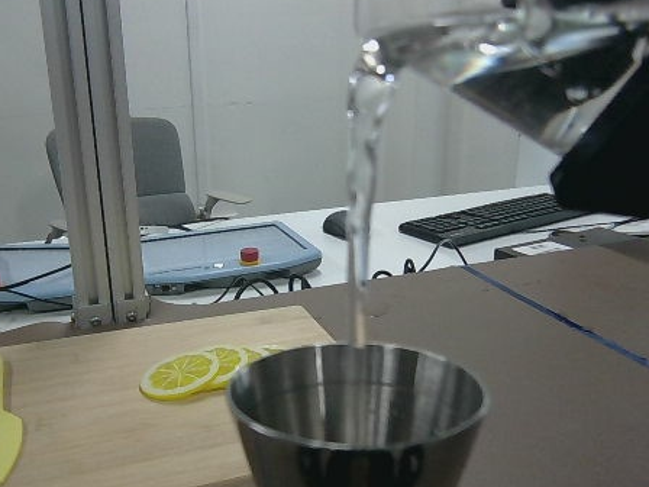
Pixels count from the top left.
**Question:** Work out how far the point at 539,286 is from the camera's viewpoint.
**Answer:** The point at 539,286 appears at a camera distance of 73.7cm.

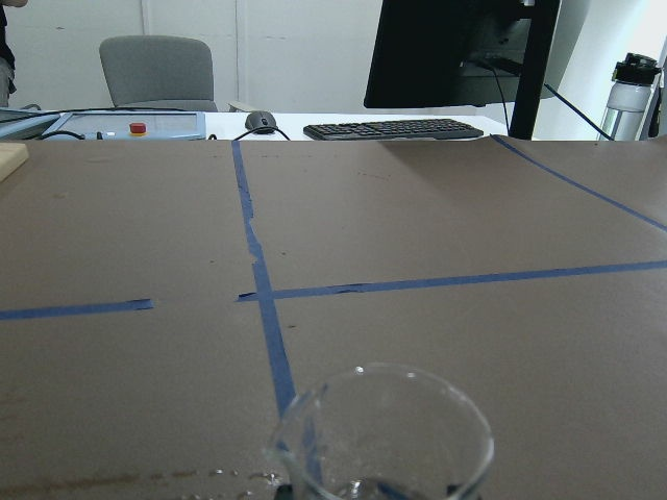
**Question:** Work out how far the point at 651,224 is from the camera's viewpoint.
**Answer:** The point at 651,224 appears at a camera distance of 49.2cm.

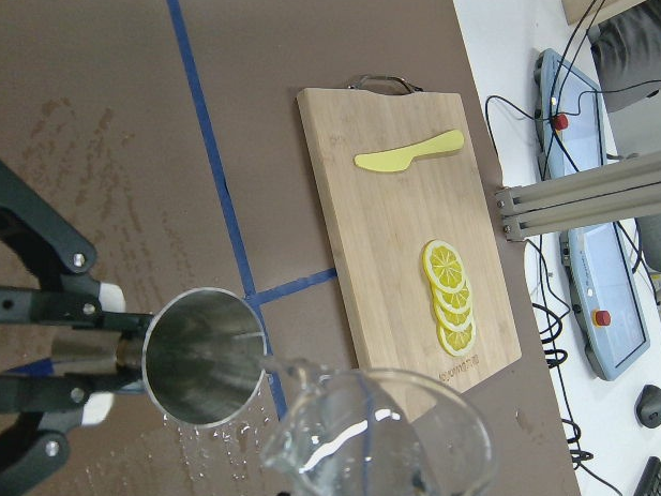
**Question:** Work out how far the point at 275,259 is from the camera's viewpoint.
**Answer:** The point at 275,259 appears at a camera distance of 42.7cm.

